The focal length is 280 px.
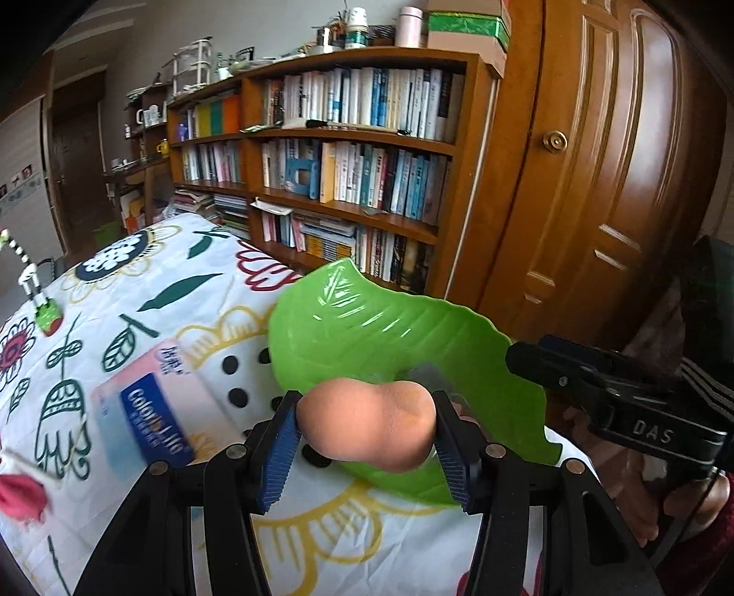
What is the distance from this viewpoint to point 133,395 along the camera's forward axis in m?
0.128

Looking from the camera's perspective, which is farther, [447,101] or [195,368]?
[447,101]

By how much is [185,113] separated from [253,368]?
1.733m

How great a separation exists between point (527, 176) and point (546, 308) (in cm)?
46.1

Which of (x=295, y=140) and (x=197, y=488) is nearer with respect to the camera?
(x=197, y=488)

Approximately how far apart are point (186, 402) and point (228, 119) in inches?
53.63

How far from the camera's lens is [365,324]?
0.261m

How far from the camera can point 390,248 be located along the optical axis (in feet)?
2.999

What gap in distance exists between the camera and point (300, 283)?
237 millimetres

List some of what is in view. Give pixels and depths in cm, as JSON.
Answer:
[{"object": "clamped peach sponge", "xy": [367, 424], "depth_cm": 9.5}]

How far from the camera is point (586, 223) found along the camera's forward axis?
0.637m

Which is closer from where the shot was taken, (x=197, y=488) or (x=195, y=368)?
(x=197, y=488)

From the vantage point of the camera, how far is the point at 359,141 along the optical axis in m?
0.737

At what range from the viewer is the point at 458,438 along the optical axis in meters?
0.085

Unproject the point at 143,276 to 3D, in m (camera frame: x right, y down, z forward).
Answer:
(-0.304, -0.063, 0.290)

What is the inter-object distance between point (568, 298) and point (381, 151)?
77.7cm

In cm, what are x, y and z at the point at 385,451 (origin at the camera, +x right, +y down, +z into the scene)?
(0.6, 4.6, 9.4)

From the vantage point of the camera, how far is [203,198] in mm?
1177
